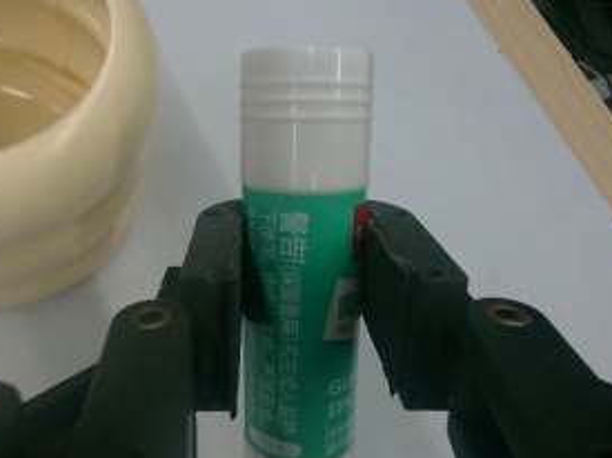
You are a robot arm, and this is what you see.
[INFO] closest between pixel (183,234) and the glue stick seen at (303,170): The glue stick seen at (303,170).
[INFO] closest between pixel (599,343) and pixel (555,441): Pixel (555,441).
[INFO] closest between pixel (401,454) and pixel (50,261): Pixel (50,261).
[INFO] closest between pixel (185,114) and pixel (484,172): Pixel (185,114).
[INFO] direct distance the glue stick seen at (303,170)–pixel (599,343): 0.255 metres.
